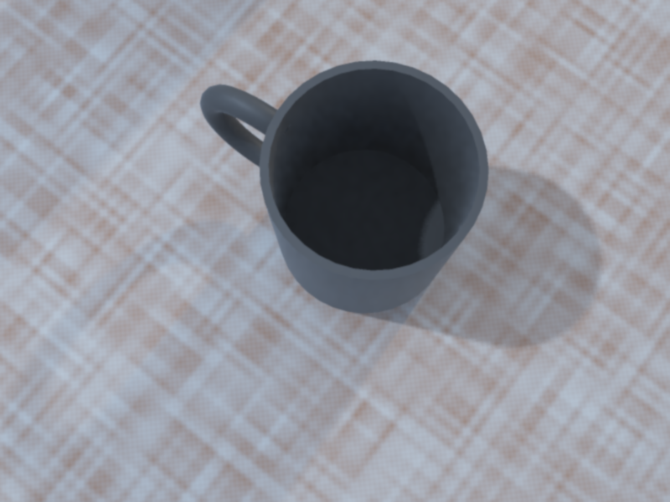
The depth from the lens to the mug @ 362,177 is 33.6 cm.
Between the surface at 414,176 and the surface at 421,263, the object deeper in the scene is the surface at 414,176.
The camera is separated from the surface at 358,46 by 35.3 cm.
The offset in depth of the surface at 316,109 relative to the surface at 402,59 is -7.5 cm.
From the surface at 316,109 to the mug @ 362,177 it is 6.5 cm.
